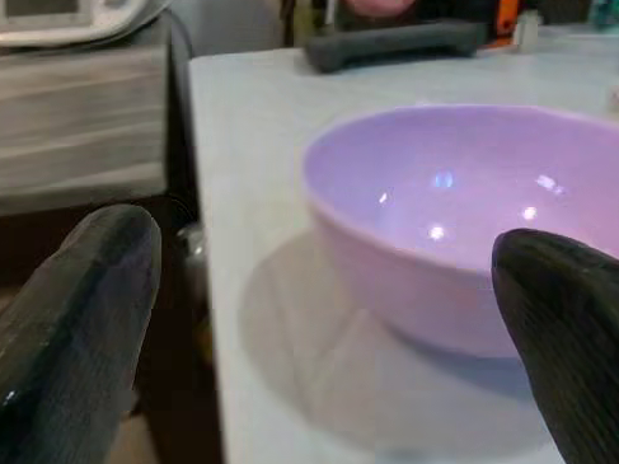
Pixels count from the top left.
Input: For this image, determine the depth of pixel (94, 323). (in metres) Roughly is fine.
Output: ~0.07 metres
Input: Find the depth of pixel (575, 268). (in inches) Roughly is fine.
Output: ~3 inches
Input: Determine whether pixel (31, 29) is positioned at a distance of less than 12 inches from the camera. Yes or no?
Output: no
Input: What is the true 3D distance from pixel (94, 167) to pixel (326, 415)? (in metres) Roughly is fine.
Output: ~0.25 metres
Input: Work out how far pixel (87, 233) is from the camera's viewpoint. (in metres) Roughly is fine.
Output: ~0.08 metres
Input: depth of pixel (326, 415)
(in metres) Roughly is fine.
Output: ~0.18 metres
